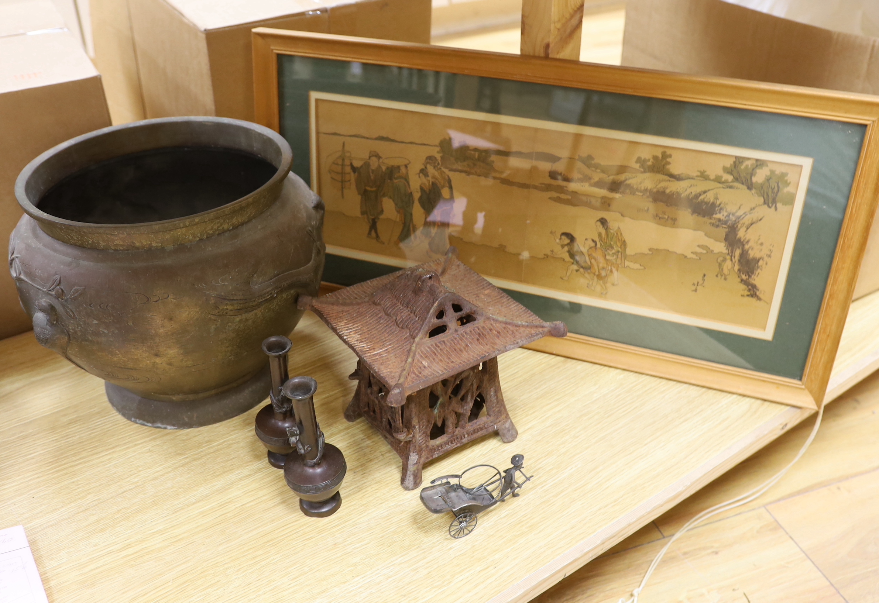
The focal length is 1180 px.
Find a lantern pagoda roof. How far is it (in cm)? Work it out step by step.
Pixel: (426, 323)
Edge pixels: (302, 305), (563, 323)
Size in the image = √((563 - 302)² + (323 - 305)²) = 262 px
Real size ≈ 23.6 cm
Distance = focal length × real size / size in the image = 1180 × 23.6 / 262 = 106.3 cm
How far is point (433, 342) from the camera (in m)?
1.045
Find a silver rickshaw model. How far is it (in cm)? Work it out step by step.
Pixel: (473, 495)
Edge pixels: (430, 511), (533, 475)
Size in the image = √((533 - 430)² + (511 - 475)²) = 109 px
Real size ≈ 9.7 cm
Distance = focal length × real size / size in the image = 1180 × 9.7 / 109 = 105.0 cm
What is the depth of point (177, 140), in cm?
117.1
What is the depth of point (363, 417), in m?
1.173
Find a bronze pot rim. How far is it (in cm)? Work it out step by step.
Pixel: (155, 140)
Edge pixels: (17, 198), (292, 161)
Size in the image = √((292 - 17)² + (198 - 161)²) = 277 px
Real size ≈ 25.3 cm
Distance = focal length × real size / size in the image = 1180 × 25.3 / 277 = 107.8 cm
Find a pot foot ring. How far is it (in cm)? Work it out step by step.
Pixel: (190, 409)
Edge pixels: (118, 412), (267, 395)
Size in the image = √((267 - 118)² + (412 - 395)²) = 150 px
Real size ≈ 14.7 cm
Distance = focal length × real size / size in the image = 1180 × 14.7 / 150 = 115.6 cm
